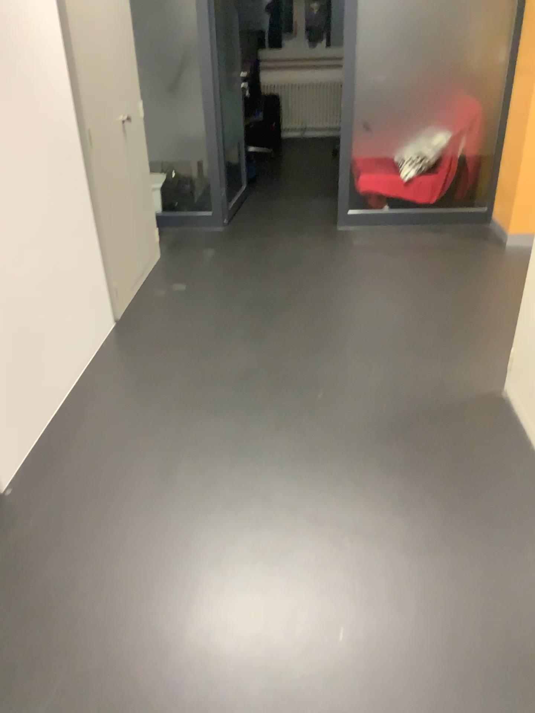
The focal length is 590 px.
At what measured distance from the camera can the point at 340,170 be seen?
4.52 meters

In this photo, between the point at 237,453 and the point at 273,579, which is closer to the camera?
the point at 273,579

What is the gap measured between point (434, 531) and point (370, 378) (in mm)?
938

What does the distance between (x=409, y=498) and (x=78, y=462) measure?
4.01 feet

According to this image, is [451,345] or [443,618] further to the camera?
[451,345]

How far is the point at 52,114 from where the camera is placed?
2461 millimetres

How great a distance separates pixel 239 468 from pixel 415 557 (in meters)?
0.70

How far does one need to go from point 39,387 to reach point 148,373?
558mm

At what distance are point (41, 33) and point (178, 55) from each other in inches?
78.6

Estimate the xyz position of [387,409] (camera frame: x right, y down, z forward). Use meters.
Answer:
(0.51, 0.26, 2.47)

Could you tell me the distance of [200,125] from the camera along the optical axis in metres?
4.30

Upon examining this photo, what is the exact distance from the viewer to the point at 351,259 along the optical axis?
4.08 metres

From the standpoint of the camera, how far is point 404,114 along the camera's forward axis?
4188 millimetres

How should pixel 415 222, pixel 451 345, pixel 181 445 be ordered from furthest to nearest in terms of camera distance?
pixel 415 222, pixel 451 345, pixel 181 445

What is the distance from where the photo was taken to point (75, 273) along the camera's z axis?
8.84 feet

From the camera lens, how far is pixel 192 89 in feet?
13.7

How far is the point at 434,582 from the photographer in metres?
1.70

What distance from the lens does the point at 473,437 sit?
2287 mm

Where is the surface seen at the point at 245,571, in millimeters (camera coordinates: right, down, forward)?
(-63, 660, 1746)

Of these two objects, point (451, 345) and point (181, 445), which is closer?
point (181, 445)

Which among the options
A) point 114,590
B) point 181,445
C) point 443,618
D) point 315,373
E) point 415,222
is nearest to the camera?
point 443,618

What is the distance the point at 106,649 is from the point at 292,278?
103 inches

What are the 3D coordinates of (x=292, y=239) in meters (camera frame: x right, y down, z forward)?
(0.20, -0.84, 4.50)
